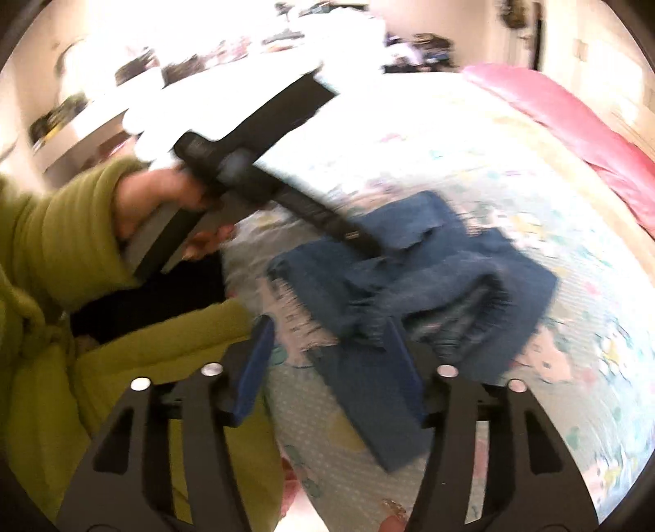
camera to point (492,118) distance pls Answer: 21.9 in
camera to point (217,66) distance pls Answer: 42.3 in
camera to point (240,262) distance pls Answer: 11.0 in
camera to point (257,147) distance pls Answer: 6.2 in
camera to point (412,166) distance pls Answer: 14.9 in
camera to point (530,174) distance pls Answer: 14.3 in
